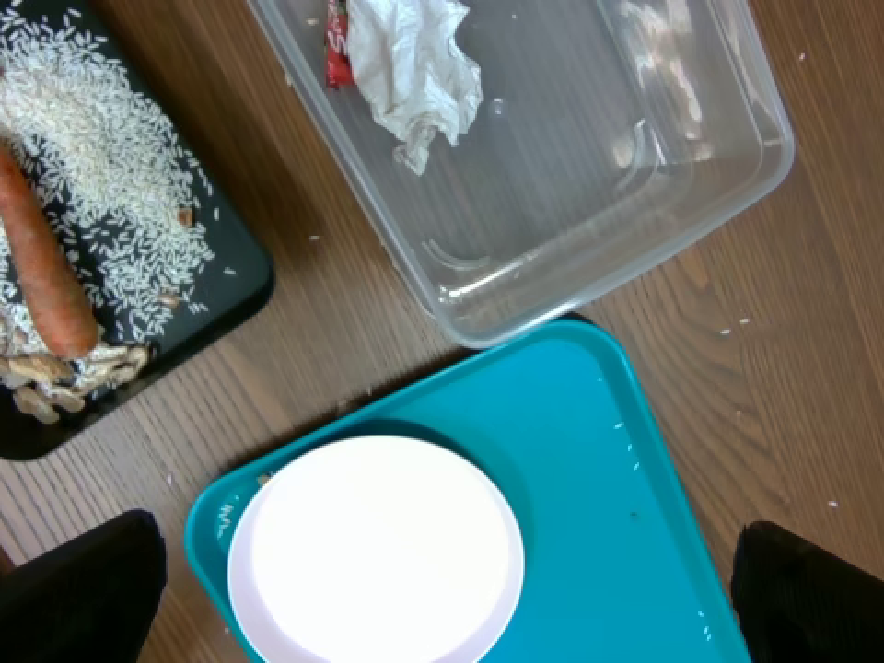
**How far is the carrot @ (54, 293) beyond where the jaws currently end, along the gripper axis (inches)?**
8.6

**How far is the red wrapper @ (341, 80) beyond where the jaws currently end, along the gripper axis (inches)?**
10.9

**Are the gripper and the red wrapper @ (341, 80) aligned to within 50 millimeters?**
Nope

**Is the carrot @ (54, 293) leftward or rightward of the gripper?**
left

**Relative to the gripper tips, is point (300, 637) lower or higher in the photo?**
Lower

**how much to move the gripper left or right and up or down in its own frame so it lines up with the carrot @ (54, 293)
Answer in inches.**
left 8.2; down 1.8

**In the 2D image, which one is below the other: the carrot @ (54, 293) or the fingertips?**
The fingertips

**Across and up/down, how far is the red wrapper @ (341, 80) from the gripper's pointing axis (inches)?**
left 2.3; up 2.1

